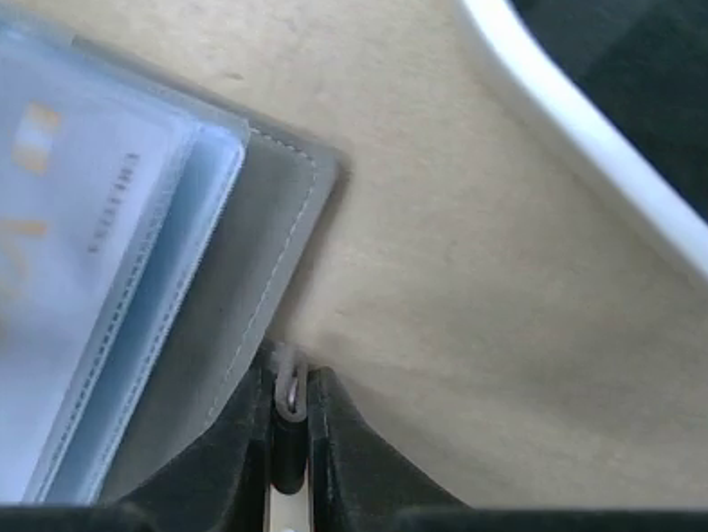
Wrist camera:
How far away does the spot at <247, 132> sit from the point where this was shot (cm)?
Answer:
About 14.5 centimeters.
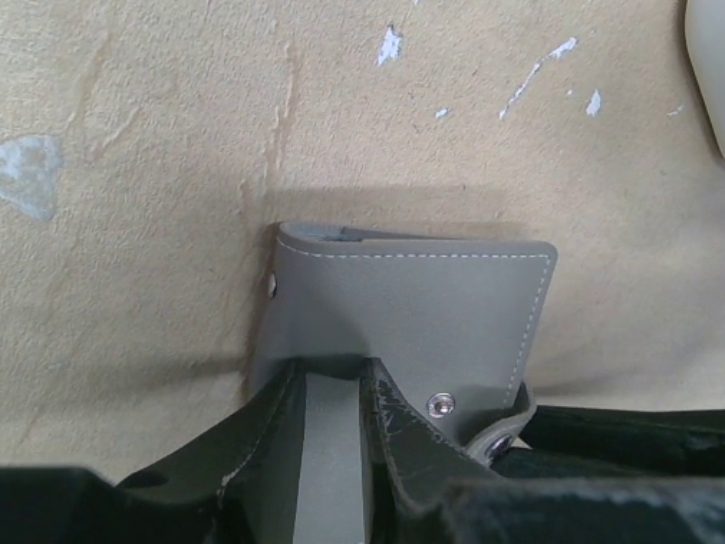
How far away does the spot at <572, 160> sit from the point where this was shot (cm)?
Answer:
About 17.2 centimeters.
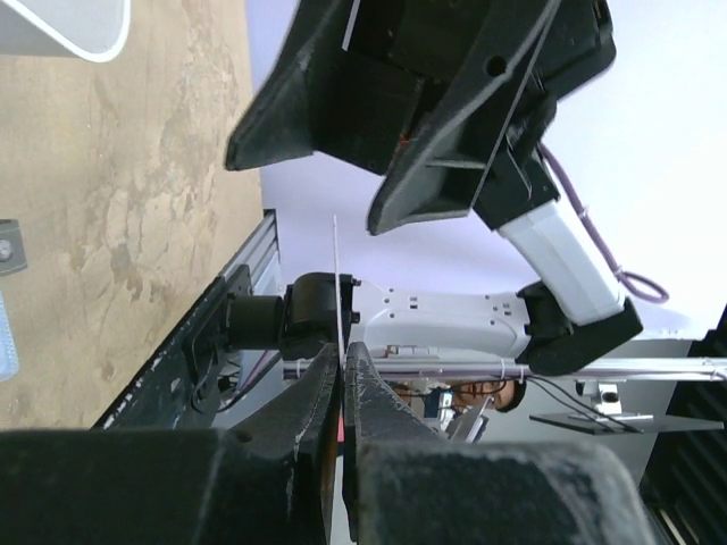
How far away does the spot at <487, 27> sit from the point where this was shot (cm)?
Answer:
About 16.9 centimeters.
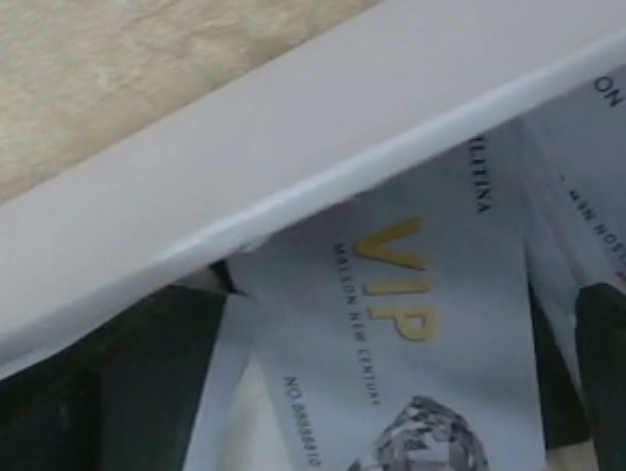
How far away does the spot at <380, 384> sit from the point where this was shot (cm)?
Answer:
About 16.8 centimeters.
